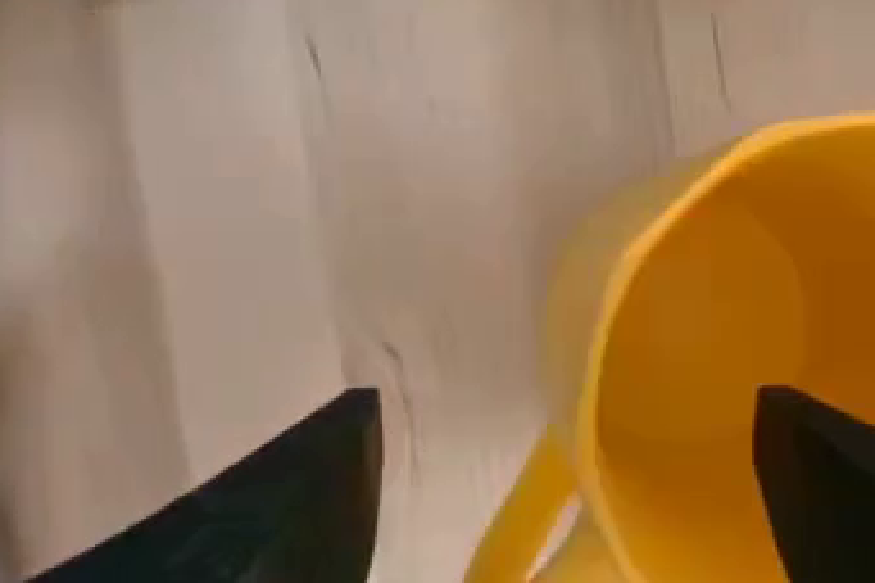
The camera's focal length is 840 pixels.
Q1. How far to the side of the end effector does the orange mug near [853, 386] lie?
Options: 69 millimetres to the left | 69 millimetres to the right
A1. 69 millimetres to the right

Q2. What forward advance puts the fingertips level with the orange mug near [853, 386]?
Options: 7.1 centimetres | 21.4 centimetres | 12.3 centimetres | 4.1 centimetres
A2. 7.1 centimetres

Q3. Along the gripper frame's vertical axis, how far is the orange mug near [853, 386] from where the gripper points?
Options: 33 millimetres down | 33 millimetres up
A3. 33 millimetres down

